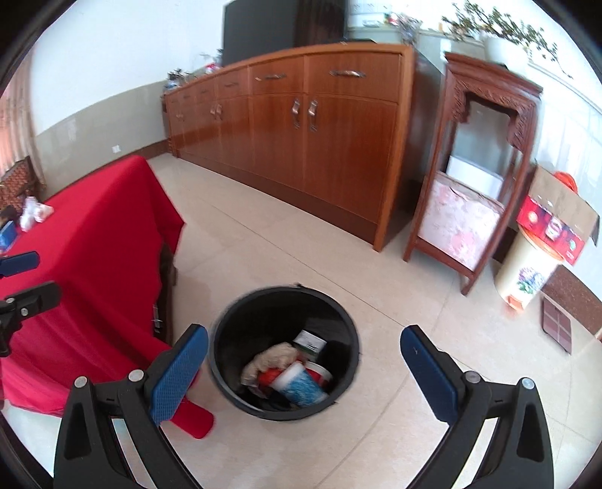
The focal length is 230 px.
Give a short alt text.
An open gripper over a black bin in a tiled room with wooden furniture.
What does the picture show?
A gripper with blue pads is above a black bin holding assorted items on a tiled floor, with a red-draped surface on the left and a long wooden cabinet and a carved wooden stand behind.
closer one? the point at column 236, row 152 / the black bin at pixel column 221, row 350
From the camera's viewpoint, the closer of the point at column 236, row 152 and the black bin at pixel column 221, row 350 is the black bin at pixel column 221, row 350.
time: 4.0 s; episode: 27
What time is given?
The time given is 4.0 s.
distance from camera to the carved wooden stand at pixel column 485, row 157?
From the look of it, the carved wooden stand at pixel column 485, row 157 is 70.4 cm from the camera.
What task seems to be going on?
The gripper seems to be putting items into a bin or taking them out.
